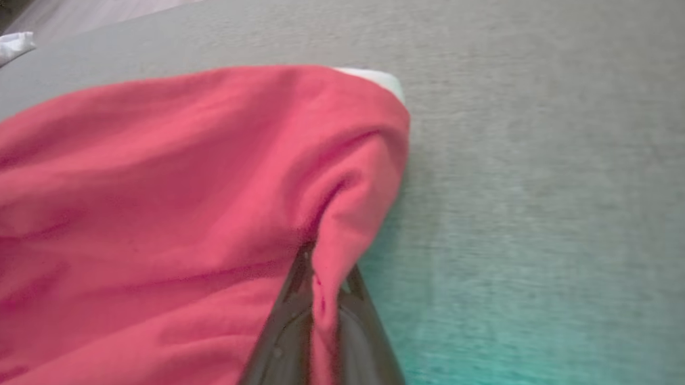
Q: I'd like the distance from the camera to point (434, 178). In cm, please. Tell me briefly.
A: In camera coordinates, point (434, 178) has a depth of 11.7 centimetres.
Q: At what distance from the camera does point (390, 60) appear in cm? Tell me briefly.
A: The distance between the lens and point (390, 60) is 15.7 centimetres.
Q: Give the depth of point (528, 209) relative to the camera. In cm, please. Tell me briefly.
A: Point (528, 209) appears at a camera distance of 10.5 centimetres.
Q: Along the viewing direction, how far away is point (544, 206) in cm? Tell me briefly.
A: Point (544, 206) sits 10.5 centimetres from the camera.
Q: What's the 3D distance point (476, 310) to point (177, 47) in cm? Tell me briefly.
A: Point (476, 310) and point (177, 47) are 22.8 centimetres apart.
Q: Find the depth of point (476, 310). In cm, please. Tell me briefly.
A: Point (476, 310) appears at a camera distance of 9.3 centimetres.
